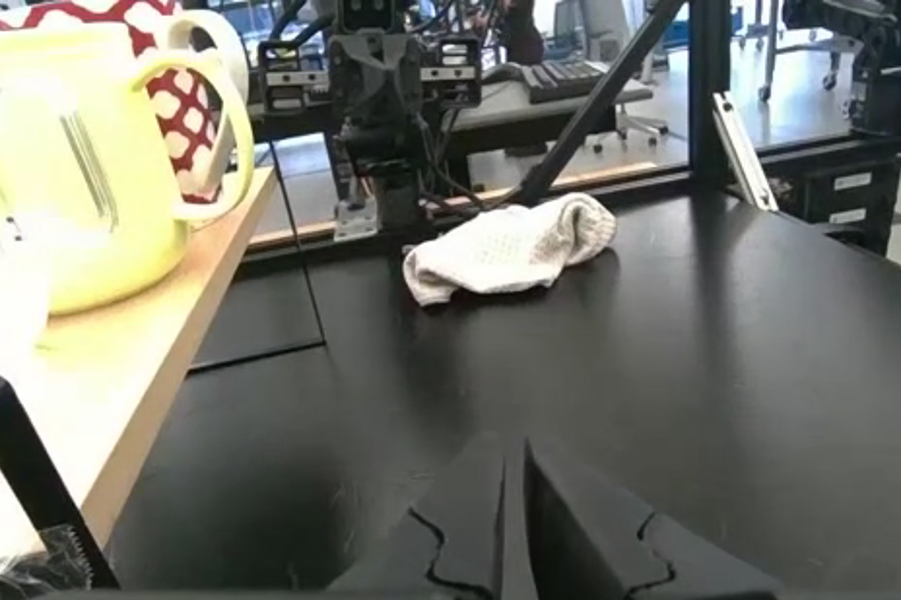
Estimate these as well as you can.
Suppose the yellow mug gets bumped leftward in the photo. Does that move it toward the centre?
A: no
B: yes
A
If something struck the yellow mug on its right as seen in the photo, would the yellow mug move toward the edge or the middle of the frame?
A: the edge
B: the middle
A
